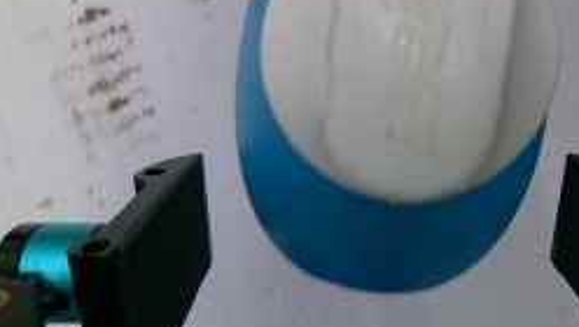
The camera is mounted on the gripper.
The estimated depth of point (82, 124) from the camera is 259 mm.
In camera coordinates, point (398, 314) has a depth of 238 mm.
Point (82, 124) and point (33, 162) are 31 mm apart.
